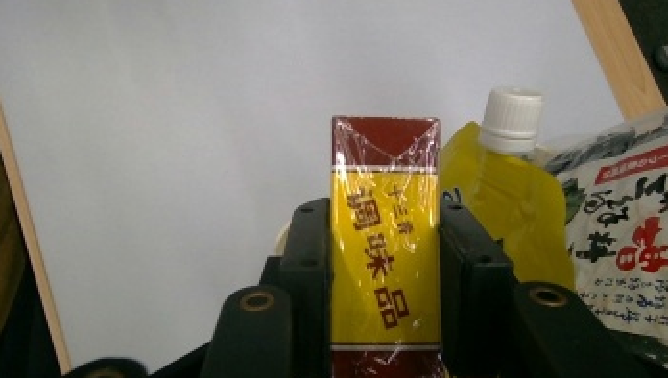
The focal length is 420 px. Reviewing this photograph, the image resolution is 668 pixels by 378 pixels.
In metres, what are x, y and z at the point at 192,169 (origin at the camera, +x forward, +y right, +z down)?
(0.328, -0.110, -0.015)

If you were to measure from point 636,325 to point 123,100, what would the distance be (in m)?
0.358

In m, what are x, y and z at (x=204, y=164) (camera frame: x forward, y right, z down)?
(0.330, -0.101, -0.019)

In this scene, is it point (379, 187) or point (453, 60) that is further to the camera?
point (453, 60)

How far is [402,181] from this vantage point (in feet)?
0.292

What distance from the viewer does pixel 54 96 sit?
32.5 cm

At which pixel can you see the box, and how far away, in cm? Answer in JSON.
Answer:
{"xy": [384, 261], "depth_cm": 8.6}

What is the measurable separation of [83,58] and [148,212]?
0.441 ft

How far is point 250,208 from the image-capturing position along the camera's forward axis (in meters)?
0.328

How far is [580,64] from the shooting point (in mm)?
401

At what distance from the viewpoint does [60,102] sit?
32.4cm

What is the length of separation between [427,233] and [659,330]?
14.5cm

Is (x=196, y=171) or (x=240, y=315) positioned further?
(x=196, y=171)

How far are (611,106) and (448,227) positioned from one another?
40.4 cm

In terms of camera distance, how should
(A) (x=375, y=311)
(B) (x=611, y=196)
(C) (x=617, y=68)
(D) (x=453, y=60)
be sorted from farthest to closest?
(C) (x=617, y=68)
(D) (x=453, y=60)
(B) (x=611, y=196)
(A) (x=375, y=311)

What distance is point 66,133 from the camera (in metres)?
0.320

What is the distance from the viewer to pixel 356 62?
367mm

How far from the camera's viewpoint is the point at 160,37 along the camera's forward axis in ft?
1.137
